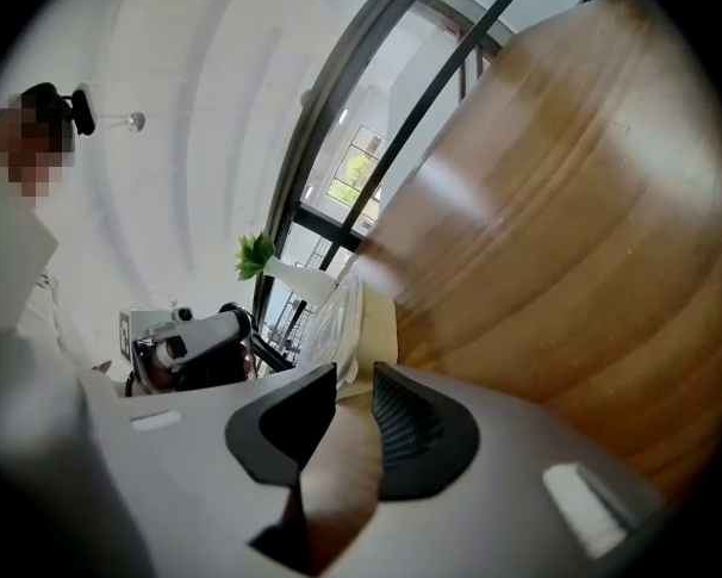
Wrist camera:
Point column 229, row 173 lies at roughly 3.28 m from the camera.
From the viewpoint of this photo, point column 236, row 131 is 2.61 m away.
Measured point to point, point column 250, row 188 and point column 282, row 117 are 2.28 m apart.
Measured from the camera, point column 297, row 162 is 0.40 m away.
The picture puts point column 383, row 165 at a depth of 0.41 m.
The picture puts point column 250, row 188 at a depth of 4.40 m.
